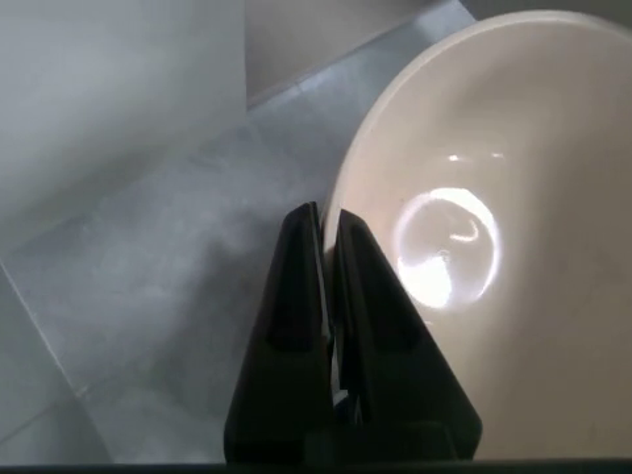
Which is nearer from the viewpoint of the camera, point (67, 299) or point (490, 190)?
point (490, 190)

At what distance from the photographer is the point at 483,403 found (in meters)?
0.153

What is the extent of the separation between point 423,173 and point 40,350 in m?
0.654

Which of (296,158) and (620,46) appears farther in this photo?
(296,158)

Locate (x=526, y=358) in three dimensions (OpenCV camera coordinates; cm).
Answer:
(7.8, 4.5, 16.2)

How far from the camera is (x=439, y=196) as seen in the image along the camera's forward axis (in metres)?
0.164

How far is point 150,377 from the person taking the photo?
64.8 centimetres

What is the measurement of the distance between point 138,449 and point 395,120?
2.271 ft

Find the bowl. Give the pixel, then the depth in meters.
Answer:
(532, 198), 0.166 meters

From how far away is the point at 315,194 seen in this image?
0.701m

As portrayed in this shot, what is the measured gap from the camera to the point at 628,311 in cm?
15.7

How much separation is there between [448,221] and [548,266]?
43 mm

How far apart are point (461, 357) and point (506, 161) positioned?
0.074 meters

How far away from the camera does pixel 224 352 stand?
669mm

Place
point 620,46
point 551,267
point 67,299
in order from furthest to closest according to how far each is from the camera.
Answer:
point 67,299 → point 551,267 → point 620,46

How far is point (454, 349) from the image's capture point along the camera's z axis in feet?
0.535

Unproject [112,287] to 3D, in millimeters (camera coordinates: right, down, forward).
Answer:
(-310, 77, 638)

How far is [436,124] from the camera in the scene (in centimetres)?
14.4
